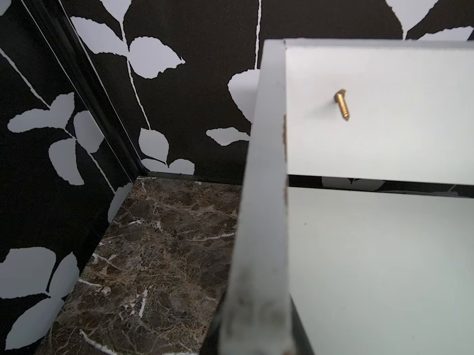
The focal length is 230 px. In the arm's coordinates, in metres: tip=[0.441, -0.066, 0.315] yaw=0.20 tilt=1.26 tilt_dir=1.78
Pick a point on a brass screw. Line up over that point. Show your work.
Brass screw: at (339, 97)
Spot straight below the gripper: (254, 300)
Error right in the picture ≈ 0.045 m
Error up in the picture ≈ 0.078 m
Picture right, in the arm's axes = (cos(yaw), sin(yaw)) = (cos(0.20), sin(0.20)) = (0.980, 0.199)
Picture up, in the arm's axes = (-sin(yaw), cos(yaw)) = (-0.199, 0.980)
Move = error right × picture right + error up × picture up = 0.045 × (0.980, 0.199) + 0.078 × (-0.199, 0.980) = (0.029, 0.085) m
New position = tip + move = (0.441, -0.066) + (0.029, 0.085) = (0.470, 0.019) m
Distance to move = √(0.029² + 0.085²) = 0.090 m
Lined up to begin with (within 0.02 m)? 0.090 ≥ 0.02, so no
